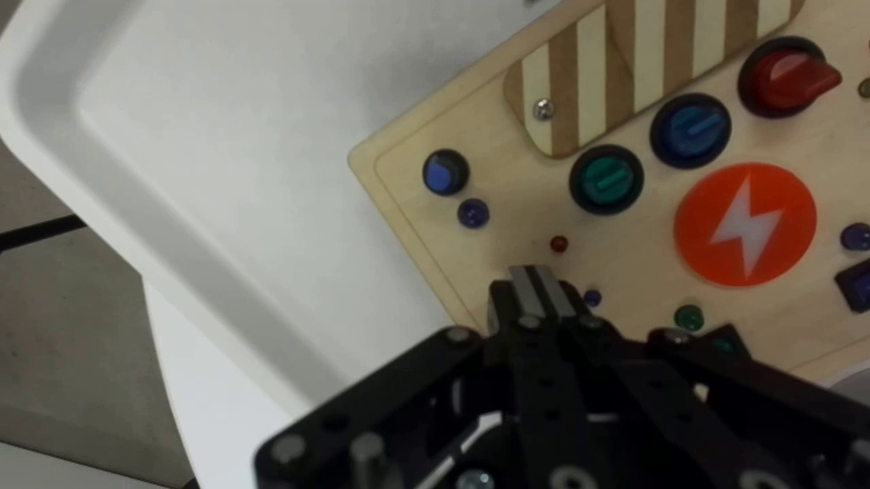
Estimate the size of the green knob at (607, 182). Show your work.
Real span ≈ 1.5 cm
Edges: (602, 158), (613, 203)
Span in pixels = √((613 - 602)² + (203 - 158)²) = 46 px
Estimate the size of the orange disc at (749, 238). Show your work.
Real span ≈ 3.9 cm
Edges: (726, 167), (764, 282)
Span in pixels = √((764 - 726)² + (282 - 167)²) = 121 px
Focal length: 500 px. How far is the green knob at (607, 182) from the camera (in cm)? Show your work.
Depth = focal length · real span / span in pixels = 500 · 1.5 / 46 = 16.3 cm
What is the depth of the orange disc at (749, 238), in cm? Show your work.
Depth = focal length · real span / span in pixels = 500 · 3.9 / 121 = 16.1 cm
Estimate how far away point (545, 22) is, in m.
0.150
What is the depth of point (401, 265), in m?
0.214
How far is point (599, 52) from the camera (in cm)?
14.5
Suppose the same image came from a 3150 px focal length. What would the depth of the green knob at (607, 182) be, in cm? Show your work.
Depth = focal length · real span / span in pixels = 3150 · 1.5 / 46 = 102.7 cm
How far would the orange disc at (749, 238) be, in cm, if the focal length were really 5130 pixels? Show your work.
Depth = focal length · real span / span in pixels = 5130 · 3.9 / 121 = 165.3 cm
